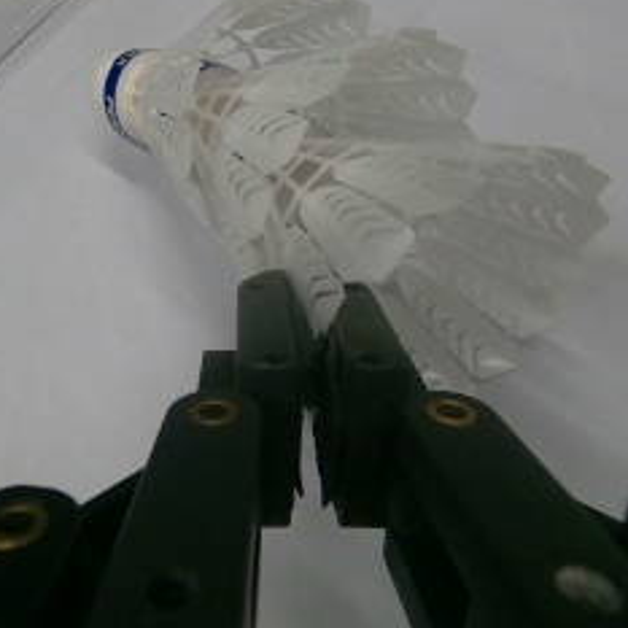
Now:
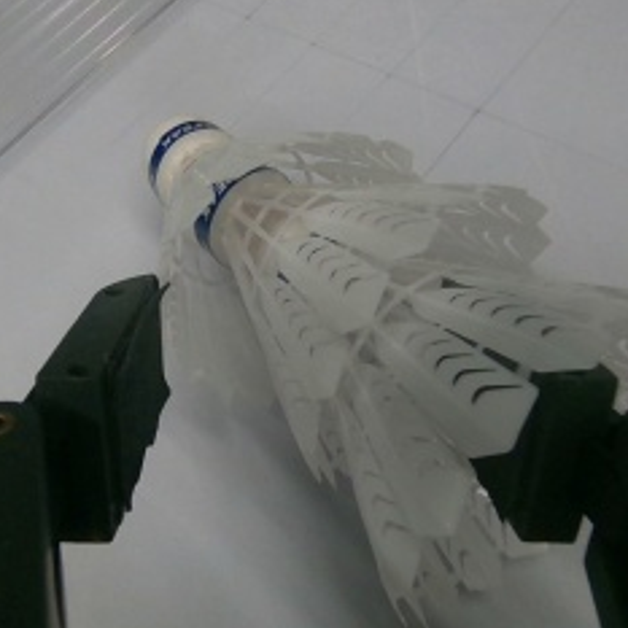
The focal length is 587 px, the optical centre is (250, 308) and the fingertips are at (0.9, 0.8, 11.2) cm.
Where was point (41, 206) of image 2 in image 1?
out of view
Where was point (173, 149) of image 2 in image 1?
[124, 77]
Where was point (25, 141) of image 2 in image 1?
out of view
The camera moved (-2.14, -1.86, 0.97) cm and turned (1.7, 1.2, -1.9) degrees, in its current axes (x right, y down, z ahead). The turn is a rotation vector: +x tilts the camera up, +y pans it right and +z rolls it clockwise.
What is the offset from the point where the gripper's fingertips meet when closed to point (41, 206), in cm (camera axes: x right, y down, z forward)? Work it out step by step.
Same point in image 1: out of view, so can't triangulate
Depth by eye ≈ 18.5 cm
Right of the camera = (x − centre x) × depth / focal length = (41 − 250) × 18.5 / 587 = -6.6 cm
Down from the camera = (y − centre y) × depth / focal length = (206 − 308) × 18.5 / 587 = -3.2 cm
From the fingertips = (right, down, depth) − fingertips = (-6.6, -3.2, 18.5) − (0.9, 0.8, 11.2) = (-7.5, -4.0, 7.3) cm
Is that point where the fingertips would close? no
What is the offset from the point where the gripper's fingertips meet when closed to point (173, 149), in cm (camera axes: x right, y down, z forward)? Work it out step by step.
Same point in image 1: (124, 77)
Lens distortion: small
Corrected for the turn = (124, 77) rotated by (-1.7, -1.2, 1.9) degrees = (120, 92)
Shift in y = 92 − 149 = -57 px
Pixels from centre = 92 − 308 = -216 px
Depth = (focal length × move down − pixels from centre × move ahead) / shift = (587 × (-1.86) − (-216) × 0.97) / (-57) = (-1091.82 − (-209.52)) / (-57) = -882.3 / (-57) = 15.5 cm
Right of the camera = (x − centre x) × depth / focal length = (173 − 250) × 15.5 / 587 = -2.0 cm
Down from the camera = (y − centre y) × depth / focal length = (149 − 308) × 15.5 / 587 = -4.2 cm
From the fingertips = (right, down, depth) − fingertips = (-2.0, -4.2, 15.5) − (0.9, 0.8, 11.2) = (-2.9, -5.0, 4.3) cm
Is that point where the fingertips would close? no
